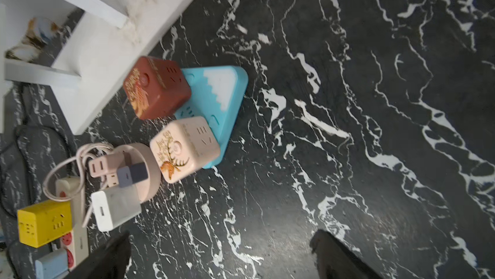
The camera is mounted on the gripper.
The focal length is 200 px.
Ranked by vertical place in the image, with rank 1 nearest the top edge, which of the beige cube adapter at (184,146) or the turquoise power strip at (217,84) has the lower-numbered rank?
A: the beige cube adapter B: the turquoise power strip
B: the turquoise power strip
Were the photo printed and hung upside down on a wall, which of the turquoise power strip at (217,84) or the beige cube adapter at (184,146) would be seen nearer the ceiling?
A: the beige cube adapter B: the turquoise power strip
A: the beige cube adapter
